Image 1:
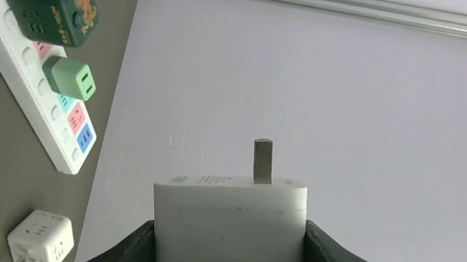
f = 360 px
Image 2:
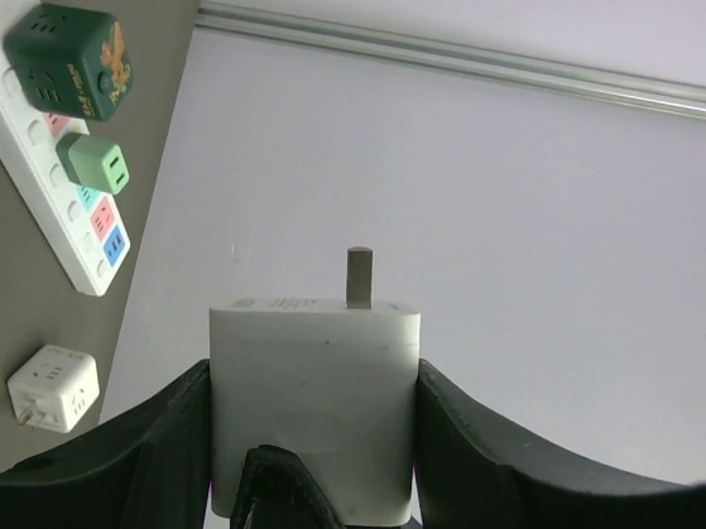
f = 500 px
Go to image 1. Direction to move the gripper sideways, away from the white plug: right.
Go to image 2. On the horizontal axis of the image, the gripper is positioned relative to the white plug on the right.
